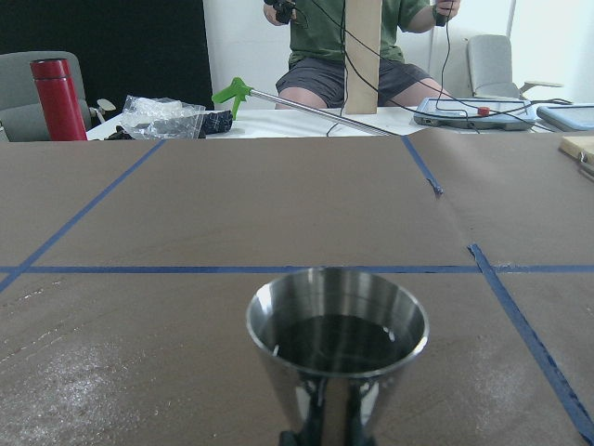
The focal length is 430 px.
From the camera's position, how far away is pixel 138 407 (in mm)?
244

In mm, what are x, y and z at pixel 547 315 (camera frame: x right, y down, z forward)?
(176, 63, 304)

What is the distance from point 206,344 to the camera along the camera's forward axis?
0.948ft

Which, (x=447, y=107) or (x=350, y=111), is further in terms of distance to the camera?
(x=350, y=111)

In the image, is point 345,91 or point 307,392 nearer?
point 307,392

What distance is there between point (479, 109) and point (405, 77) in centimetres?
53.3

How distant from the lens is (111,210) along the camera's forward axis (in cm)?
48.7

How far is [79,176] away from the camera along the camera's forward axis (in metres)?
0.591

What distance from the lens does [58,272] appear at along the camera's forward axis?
374 millimetres

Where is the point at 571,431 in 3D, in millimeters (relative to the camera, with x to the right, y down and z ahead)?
(142, 107, 222)

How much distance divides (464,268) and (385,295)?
22.3 cm

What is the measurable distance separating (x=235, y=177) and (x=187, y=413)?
36.6 centimetres

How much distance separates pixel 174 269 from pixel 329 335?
0.773 ft

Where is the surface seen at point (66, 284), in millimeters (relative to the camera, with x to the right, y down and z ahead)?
(-192, 49, 357)

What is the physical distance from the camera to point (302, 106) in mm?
1106

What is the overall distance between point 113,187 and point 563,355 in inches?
19.87

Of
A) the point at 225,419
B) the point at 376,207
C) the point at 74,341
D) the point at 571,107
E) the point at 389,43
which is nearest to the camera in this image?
the point at 225,419

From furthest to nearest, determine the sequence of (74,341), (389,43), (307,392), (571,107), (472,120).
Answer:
(389,43), (571,107), (472,120), (74,341), (307,392)

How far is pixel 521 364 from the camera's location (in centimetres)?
26.4

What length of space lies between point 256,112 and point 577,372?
120.3cm

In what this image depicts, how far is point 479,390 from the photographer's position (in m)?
0.248

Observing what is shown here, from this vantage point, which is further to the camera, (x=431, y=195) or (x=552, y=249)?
(x=431, y=195)

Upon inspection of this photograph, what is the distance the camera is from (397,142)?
679 millimetres
